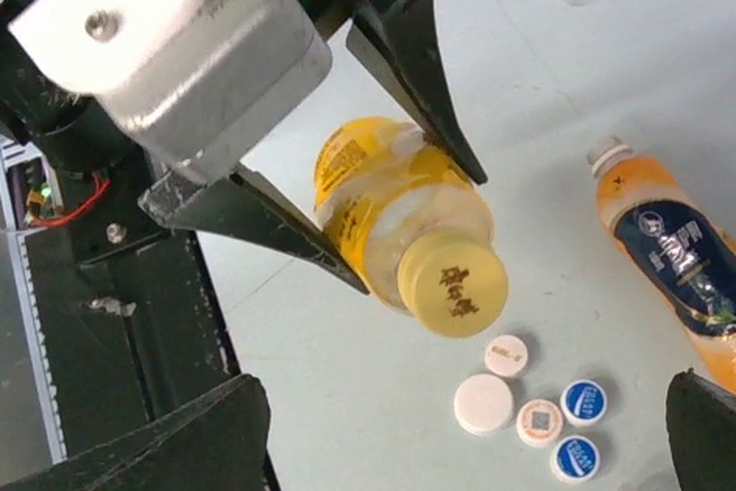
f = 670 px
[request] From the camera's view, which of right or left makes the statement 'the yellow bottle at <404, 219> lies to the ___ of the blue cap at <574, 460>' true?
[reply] left
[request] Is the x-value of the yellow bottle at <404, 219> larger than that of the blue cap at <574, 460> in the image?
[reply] no
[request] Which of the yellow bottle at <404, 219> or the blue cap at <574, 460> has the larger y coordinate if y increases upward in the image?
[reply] the yellow bottle
